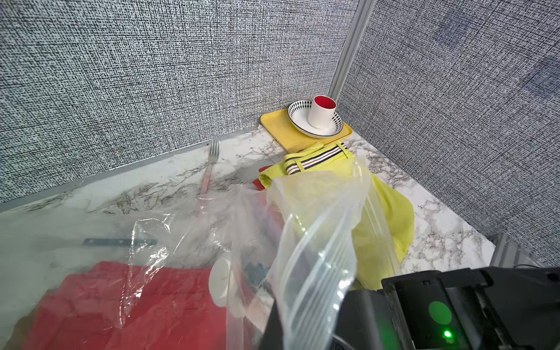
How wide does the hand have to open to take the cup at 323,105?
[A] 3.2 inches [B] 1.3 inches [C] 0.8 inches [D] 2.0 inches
A
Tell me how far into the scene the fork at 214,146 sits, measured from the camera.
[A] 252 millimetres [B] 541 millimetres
B
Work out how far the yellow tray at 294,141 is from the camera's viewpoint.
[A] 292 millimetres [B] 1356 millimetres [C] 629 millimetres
C
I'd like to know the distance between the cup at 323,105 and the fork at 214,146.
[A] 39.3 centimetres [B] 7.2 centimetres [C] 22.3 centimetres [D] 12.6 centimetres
A
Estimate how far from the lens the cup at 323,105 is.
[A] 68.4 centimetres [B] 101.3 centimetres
A
